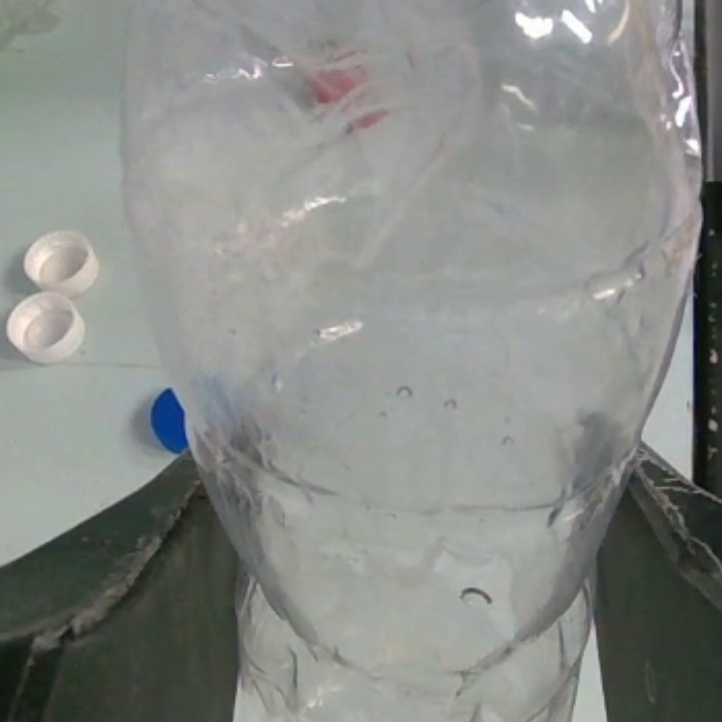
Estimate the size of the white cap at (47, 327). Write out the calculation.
Physical size ≈ 3.1 cm
Opposite edges: (21, 353), (71, 304)
Size in the image = √((71 − 21)² + (353 − 304)²) = 70 px
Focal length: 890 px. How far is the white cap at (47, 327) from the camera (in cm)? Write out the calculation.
Depth = focal length × physical size ÷ size in the image = 890 × 3.1 ÷ 70 = 39.4 cm
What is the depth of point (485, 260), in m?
0.077
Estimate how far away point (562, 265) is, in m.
0.079
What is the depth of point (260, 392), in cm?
8.3
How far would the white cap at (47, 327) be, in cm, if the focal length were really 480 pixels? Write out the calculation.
Depth = focal length × physical size ÷ size in the image = 480 × 3.1 ÷ 70 = 21.3 cm
